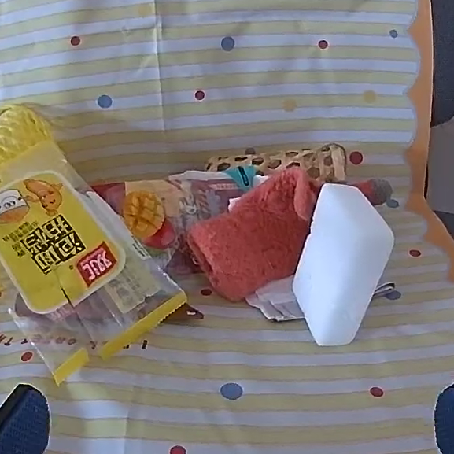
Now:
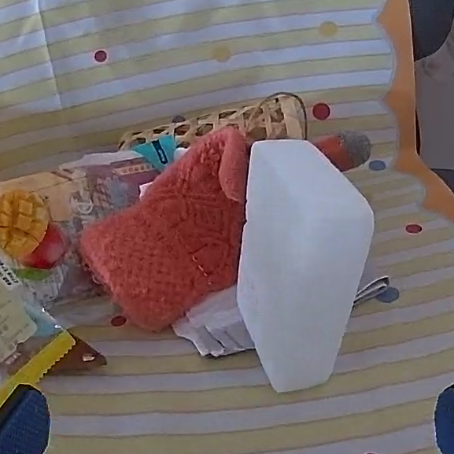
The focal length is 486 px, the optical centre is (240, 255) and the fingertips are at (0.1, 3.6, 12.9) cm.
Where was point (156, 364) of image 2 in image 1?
[235, 322]
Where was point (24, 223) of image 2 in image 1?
[148, 215]
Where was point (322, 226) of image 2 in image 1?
[360, 247]
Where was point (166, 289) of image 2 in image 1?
[247, 273]
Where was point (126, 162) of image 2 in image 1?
[219, 181]
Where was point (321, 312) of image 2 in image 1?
[352, 302]
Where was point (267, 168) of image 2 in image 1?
[328, 203]
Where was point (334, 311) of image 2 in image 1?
[359, 302]
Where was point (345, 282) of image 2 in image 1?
[368, 285]
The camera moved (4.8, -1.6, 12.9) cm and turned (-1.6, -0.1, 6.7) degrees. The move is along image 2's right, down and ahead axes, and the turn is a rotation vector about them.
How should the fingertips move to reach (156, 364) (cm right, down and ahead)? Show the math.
Match in image 1: (235, 322)
Lens distortion: small
With the camera's turn undone = (235, 322) rotated by (1.6, 0.1, -6.7) degrees = (243, 308)
Disparity in x = 243 - 156 = 87 px
Pixels from centre = 243 - 240 = 3 px
Depth = (focal length × move right - pixels from centre × move ahead) / disparity = (486 × 4.8 - 3 × 12.9) / 87 = (2332.8 - 38.7) / 87 = 2294.1 / 87 = 26.4 cm
Right of the camera ≈ -4.6 cm
Down from the camera ≈ 6.1 cm
Offset = (right, down, depth) - fingertips = (-4.6, 6.1, 26.4) - (0.1, 3.6, 12.9) = (-4.7, 2.5, 13.5) cm
Between the fingers? no
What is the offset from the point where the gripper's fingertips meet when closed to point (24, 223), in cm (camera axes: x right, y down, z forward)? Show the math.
Match in image 1: (148, 215)
Lens distortion: too large to triangulate
Depth by eye ≈ 26.9 cm
Right of the camera ≈ -12.8 cm
Down from the camera ≈ -1.9 cm
Offset = (right, down, depth) - fingertips = (-12.8, -1.9, 26.9) - (0.1, 3.6, 12.9) = (-12.9, -5.5, 14.0) cm
Between the fingers? no
